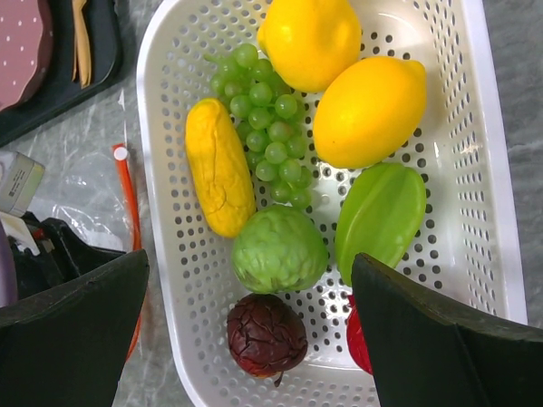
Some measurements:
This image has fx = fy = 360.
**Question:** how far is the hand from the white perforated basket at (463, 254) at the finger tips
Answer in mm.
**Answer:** About 189 mm from the white perforated basket at (463, 254).

